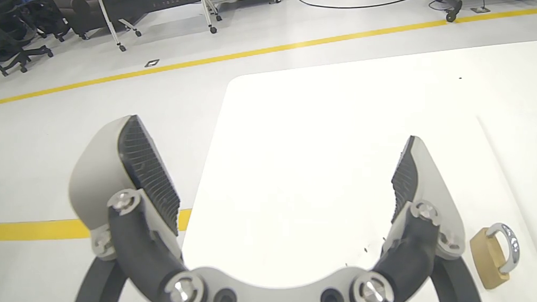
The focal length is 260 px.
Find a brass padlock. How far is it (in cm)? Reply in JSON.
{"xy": [493, 268], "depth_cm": 20.6}
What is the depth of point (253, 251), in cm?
27.9
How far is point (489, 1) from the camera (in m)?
2.203
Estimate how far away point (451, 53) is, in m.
0.469
